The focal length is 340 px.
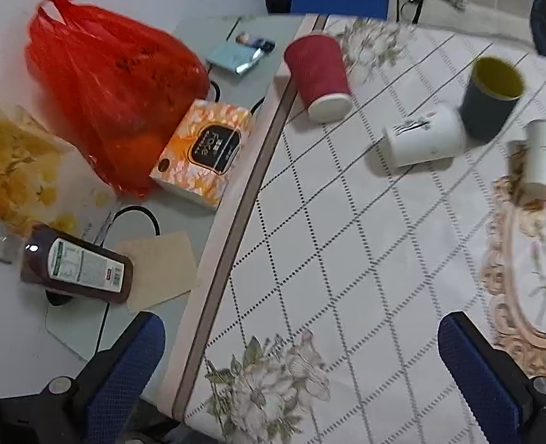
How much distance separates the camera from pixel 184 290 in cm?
44.4

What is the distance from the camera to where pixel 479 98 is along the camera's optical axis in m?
0.32

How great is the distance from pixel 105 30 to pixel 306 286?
43.7 centimetres

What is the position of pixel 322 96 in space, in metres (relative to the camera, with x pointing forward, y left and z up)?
(0.416, -0.064, 0.164)

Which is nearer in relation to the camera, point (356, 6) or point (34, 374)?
point (34, 374)

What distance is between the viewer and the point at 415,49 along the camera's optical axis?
46.5 centimetres

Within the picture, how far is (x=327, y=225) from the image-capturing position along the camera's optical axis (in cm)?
41.8

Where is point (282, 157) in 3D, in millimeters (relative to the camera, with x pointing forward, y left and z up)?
(466, -12, 90)

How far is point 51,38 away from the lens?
318 millimetres

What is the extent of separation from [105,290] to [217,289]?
0.15m

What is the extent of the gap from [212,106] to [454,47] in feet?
1.35

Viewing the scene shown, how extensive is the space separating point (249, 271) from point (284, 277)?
0.05 metres

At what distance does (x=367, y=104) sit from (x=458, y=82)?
15.3 cm

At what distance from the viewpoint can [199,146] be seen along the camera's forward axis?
1.487ft

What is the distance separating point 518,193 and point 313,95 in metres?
0.31

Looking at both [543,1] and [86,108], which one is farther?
[543,1]

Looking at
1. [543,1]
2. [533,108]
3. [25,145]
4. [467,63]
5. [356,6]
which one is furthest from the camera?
[543,1]

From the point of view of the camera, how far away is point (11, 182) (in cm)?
32.0

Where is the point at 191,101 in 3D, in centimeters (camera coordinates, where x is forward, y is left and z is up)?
(48.9, 12.8, 18.6)

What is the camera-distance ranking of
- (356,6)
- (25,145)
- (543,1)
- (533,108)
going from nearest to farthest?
(25,145), (533,108), (356,6), (543,1)

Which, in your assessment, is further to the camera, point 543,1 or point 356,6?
point 543,1

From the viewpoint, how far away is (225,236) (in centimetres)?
45.1

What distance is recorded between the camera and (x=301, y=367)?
0.37 meters
